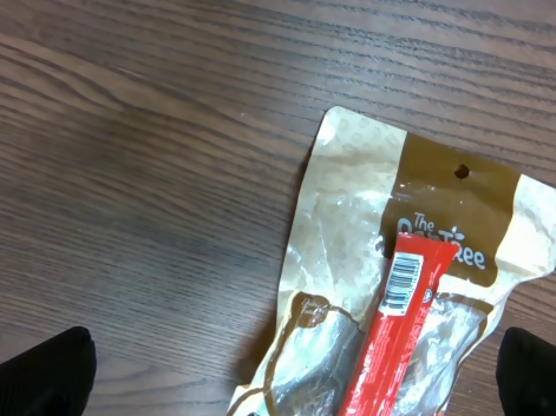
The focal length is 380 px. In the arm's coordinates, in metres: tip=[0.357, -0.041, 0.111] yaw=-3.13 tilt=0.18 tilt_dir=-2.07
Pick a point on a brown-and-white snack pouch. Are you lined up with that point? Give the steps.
Brown-and-white snack pouch: at (390, 183)
Going straight down, the gripper lands at: (270, 210)
Offset right in the image ≈ 0.061 m
Offset up in the image ≈ 0.017 m
Image right, in the arm's axes = (cos(yaw), sin(yaw)) = (cos(-3.13), sin(-3.13)) = (-1.000, -0.012)
Image up, in the arm's axes = (-sin(yaw), cos(yaw)) = (0.012, -1.000)
Move = offset right × image right + offset up × image up = 0.061 × (-1.000, -0.012) + 0.017 × (0.012, -1.000) = (-0.061, -0.018) m
New position = tip + move = (0.357, -0.041) + (-0.061, -0.018) = (0.296, -0.059) m
Distance to move = √((-0.061)² + (-0.018)²) = 0.064 m
Lined up (within 0.02 m)? 0.064 ≥ 0.02, so no
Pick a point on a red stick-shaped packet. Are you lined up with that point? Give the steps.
Red stick-shaped packet: at (424, 255)
Going straight down, the gripper lands at: (270, 210)
Offset right in the image ≈ 0.075 m
Offset up in the image ≈ -0.015 m
Image right, in the arm's axes = (cos(yaw), sin(yaw)) = (cos(-3.13), sin(-3.13)) = (-1.000, -0.012)
Image up, in the arm's axes = (-sin(yaw), cos(yaw)) = (0.012, -1.000)
Move = offset right × image right + offset up × image up = 0.075 × (-1.000, -0.012) + (-0.015) × (0.012, -1.000) = (-0.075, 0.014) m
New position = tip + move = (0.357, -0.041) + (-0.075, 0.014) = (0.282, -0.027) m
Distance to move = √((-0.075)² + 0.014²) = 0.076 m
Lined up (within 0.02 m)? 0.076 ≥ 0.02, so no
